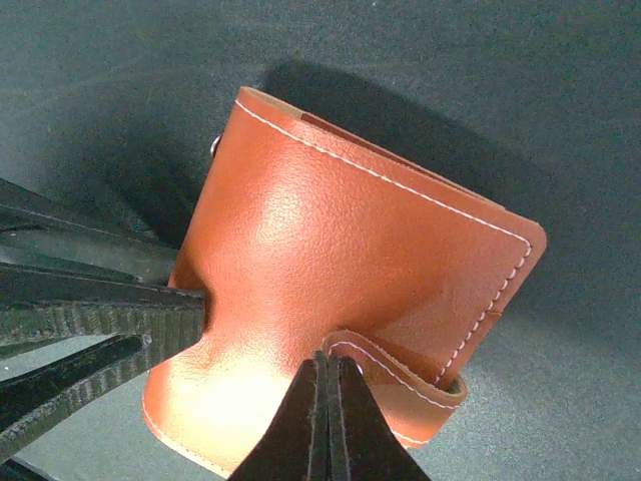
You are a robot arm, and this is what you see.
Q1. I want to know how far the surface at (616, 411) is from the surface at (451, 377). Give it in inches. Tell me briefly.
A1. Measured point to point, the surface at (616, 411) and the surface at (451, 377) are 2 inches apart.

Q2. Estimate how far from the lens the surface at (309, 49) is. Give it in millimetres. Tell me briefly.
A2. From the viewpoint of this photo, the surface at (309, 49) is 94 millimetres away.

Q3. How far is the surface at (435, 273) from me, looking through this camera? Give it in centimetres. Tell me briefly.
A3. The surface at (435, 273) is at a depth of 9 centimetres.

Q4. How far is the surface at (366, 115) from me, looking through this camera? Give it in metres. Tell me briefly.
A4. The camera is separated from the surface at (366, 115) by 0.09 metres.

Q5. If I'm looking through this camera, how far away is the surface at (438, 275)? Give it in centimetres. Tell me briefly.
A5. Measured from the camera, the surface at (438, 275) is 9 centimetres away.

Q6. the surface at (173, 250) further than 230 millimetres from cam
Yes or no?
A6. No.

